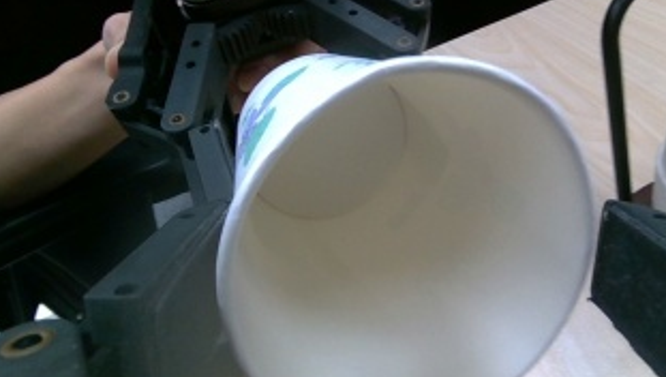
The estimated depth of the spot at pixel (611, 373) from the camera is 18.1 centimeters.
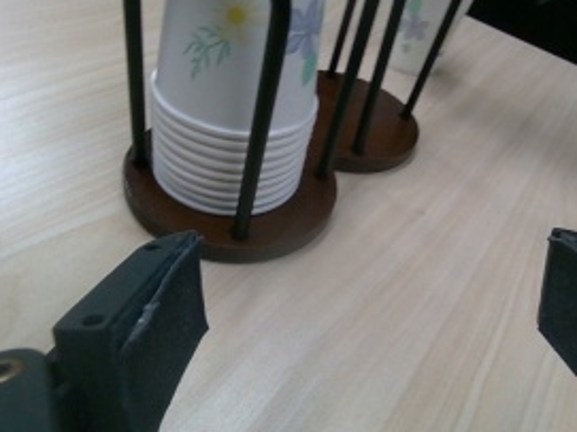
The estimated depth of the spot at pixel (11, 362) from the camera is 6.6 centimeters.
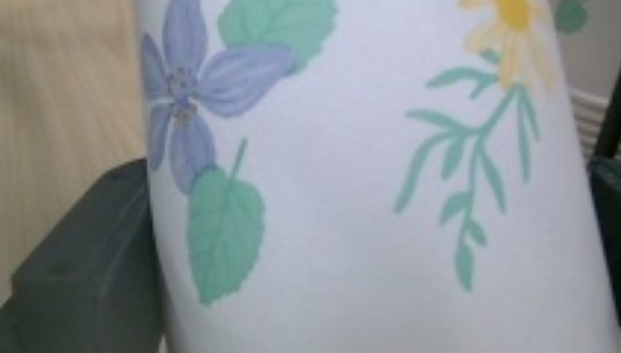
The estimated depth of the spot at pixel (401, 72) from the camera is 5.5 centimeters.
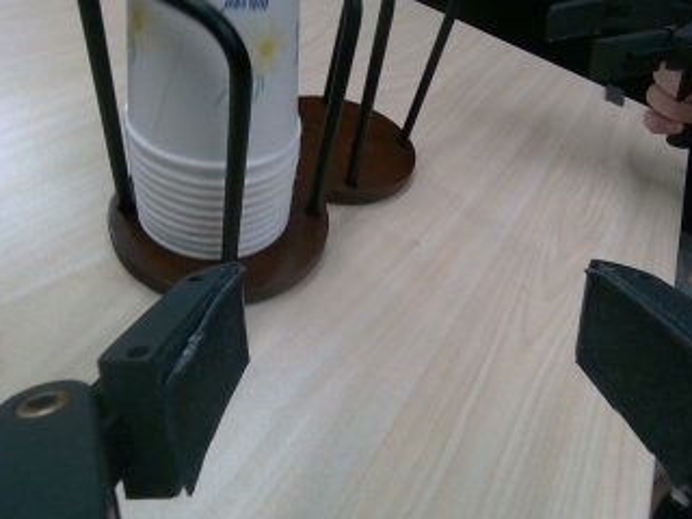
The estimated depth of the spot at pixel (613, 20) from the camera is 31.8 centimeters.
